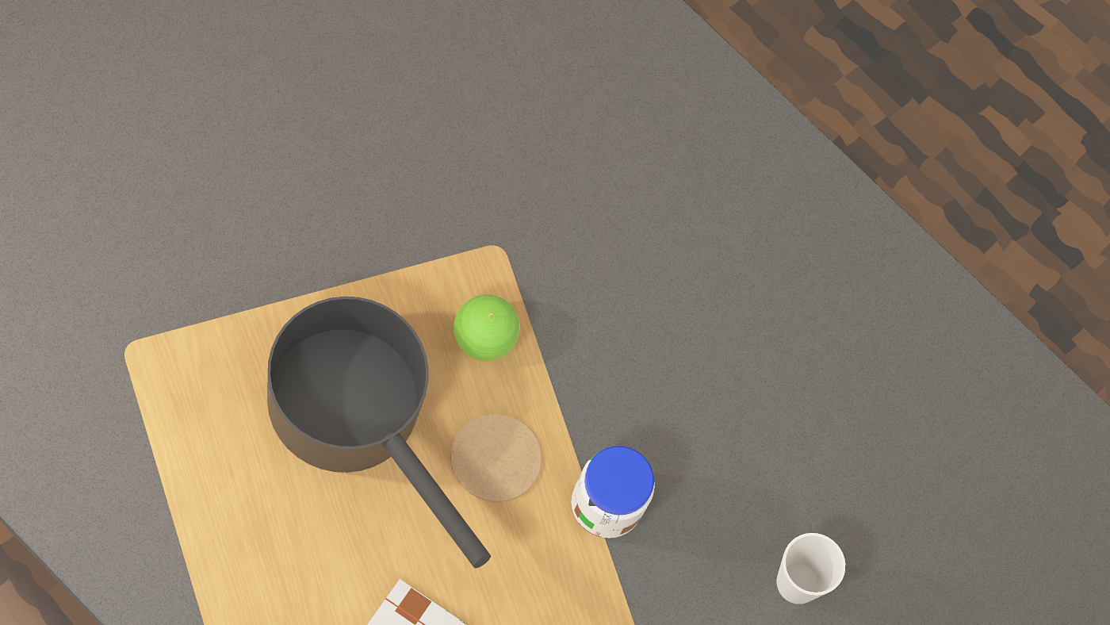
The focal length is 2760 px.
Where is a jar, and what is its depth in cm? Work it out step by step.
Location: (613, 492)
Endpoints: (580, 475), (646, 508)
Size in the image = sqrt((646 - 580)^2 + (508 - 475)^2) = 74 px
True size: about 7.7 cm
Distance = focal length * true size / size in the image = 2760 * 7.7 / 74 = 287.2 cm
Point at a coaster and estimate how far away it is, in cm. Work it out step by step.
Location: (495, 458)
Endpoints: (451, 458), (541, 458)
Size in the image = 541 - 451 = 90 px
True size: about 9.8 cm
Distance = focal length * true size / size in the image = 2760 * 9.8 / 90 = 300.5 cm
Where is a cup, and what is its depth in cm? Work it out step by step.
Location: (810, 568)
Endpoints: (777, 582), (841, 550)
Size in the image = sqrt((841 - 777)^2 + (582 - 550)^2) = 72 px
True size: about 7.6 cm
Distance = focal length * true size / size in the image = 2760 * 7.6 / 72 = 291.3 cm
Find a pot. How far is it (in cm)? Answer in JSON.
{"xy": [357, 397], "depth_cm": 299.9}
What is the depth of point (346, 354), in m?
3.014
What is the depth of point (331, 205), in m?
3.076
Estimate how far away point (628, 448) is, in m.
2.919
